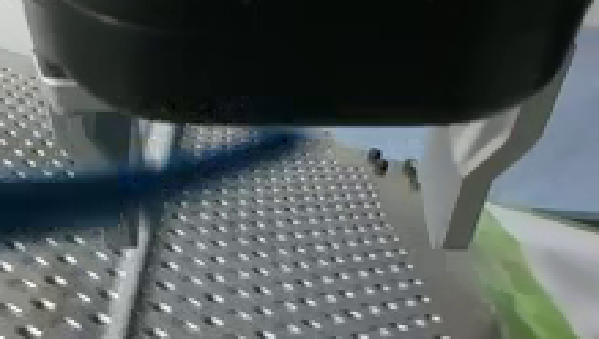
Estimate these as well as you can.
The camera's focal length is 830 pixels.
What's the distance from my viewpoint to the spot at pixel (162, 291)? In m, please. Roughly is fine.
0.32 meters
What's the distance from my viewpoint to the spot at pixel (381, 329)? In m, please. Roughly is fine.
0.35 meters
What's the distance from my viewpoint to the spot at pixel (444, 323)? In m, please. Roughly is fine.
0.37 meters
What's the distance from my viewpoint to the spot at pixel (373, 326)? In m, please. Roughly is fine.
0.35 meters
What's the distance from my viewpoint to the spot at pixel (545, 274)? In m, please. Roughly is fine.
0.50 meters
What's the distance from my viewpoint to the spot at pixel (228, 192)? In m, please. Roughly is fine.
0.46 meters
